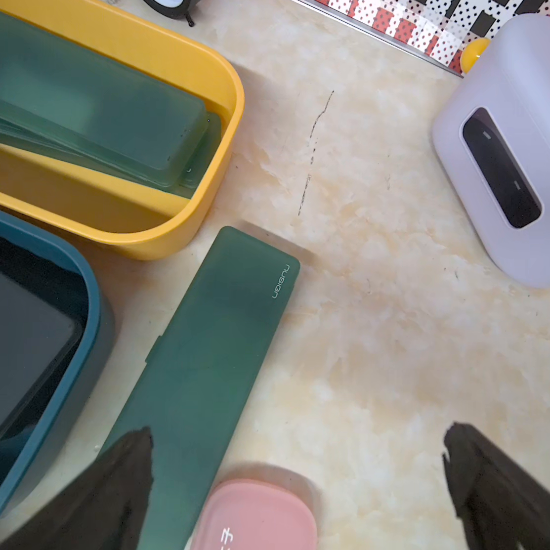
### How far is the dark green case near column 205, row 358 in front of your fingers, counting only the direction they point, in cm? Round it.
12 cm more.

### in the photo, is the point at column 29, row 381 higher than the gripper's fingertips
Yes.

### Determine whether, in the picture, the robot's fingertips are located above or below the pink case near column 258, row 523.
The robot's fingertips appear above the pink case near column 258, row 523 in the picture.

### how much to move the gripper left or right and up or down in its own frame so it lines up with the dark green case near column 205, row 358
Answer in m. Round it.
Go 0.06 m to the left and 0.07 m down.

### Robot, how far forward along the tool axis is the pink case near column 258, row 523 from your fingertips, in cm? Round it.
Roughly 6 cm ahead of the tips.

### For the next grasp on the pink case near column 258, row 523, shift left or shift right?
From what I can see, left.

